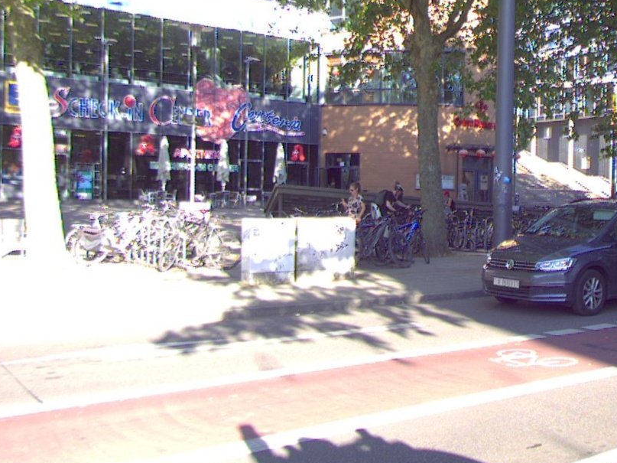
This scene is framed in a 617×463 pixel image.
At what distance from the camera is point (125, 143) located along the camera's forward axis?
1746 inches

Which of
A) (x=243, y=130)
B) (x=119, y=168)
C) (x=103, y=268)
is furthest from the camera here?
(x=243, y=130)

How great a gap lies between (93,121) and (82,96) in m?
1.26

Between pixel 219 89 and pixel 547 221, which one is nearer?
pixel 547 221

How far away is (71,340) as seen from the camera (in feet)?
28.0

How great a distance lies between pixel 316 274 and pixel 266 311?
248cm

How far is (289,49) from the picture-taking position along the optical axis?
2102 cm

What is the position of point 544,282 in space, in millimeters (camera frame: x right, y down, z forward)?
(3261, 695, 10165)

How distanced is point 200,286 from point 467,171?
131 feet

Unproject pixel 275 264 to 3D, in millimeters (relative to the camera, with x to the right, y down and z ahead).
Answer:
(-481, 504, 12431)

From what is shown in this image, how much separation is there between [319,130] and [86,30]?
49.1 ft

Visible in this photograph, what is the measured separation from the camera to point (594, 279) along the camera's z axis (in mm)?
10088

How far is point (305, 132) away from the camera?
4652 cm

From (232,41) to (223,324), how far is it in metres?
41.1

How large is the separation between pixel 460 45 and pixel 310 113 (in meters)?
29.0

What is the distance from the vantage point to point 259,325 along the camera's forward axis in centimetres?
933

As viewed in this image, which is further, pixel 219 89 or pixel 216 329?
pixel 219 89

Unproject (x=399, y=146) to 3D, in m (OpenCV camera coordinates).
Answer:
(5.44, -4.83, 44.60)

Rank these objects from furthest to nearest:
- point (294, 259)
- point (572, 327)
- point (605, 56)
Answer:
1. point (605, 56)
2. point (294, 259)
3. point (572, 327)

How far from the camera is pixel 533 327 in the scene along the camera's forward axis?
8989mm

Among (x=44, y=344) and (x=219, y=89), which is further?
(x=219, y=89)

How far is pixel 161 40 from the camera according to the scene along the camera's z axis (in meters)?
49.7

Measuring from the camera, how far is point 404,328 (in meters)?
9.13
